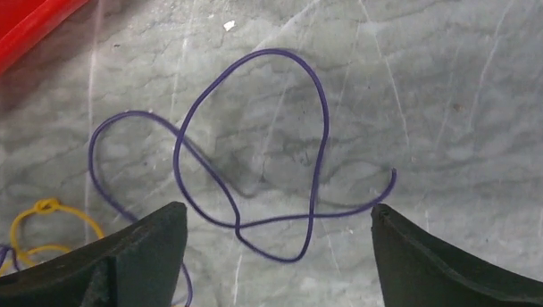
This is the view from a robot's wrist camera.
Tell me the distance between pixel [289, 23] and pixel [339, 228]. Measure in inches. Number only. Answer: 3.5
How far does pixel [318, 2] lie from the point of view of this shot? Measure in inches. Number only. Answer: 5.4
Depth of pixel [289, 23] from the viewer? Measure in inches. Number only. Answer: 5.5
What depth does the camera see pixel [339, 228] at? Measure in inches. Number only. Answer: 6.7
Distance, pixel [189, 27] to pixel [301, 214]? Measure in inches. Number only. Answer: 3.5
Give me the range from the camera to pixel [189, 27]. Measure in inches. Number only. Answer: 5.8
